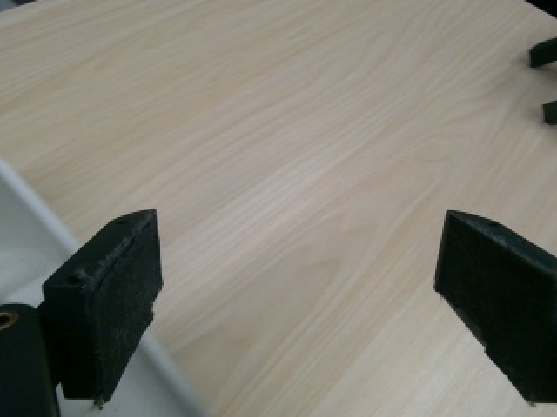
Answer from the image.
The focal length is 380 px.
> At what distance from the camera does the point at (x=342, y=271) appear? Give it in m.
The point at (x=342, y=271) sits about 0.253m away.
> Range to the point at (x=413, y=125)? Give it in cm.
Roughly 33.5cm.
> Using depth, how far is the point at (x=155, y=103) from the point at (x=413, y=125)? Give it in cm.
About 22.0cm.
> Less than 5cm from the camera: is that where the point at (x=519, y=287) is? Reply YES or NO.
NO.
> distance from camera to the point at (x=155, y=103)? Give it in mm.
Looks like 301mm.
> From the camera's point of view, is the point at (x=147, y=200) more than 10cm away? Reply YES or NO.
YES.
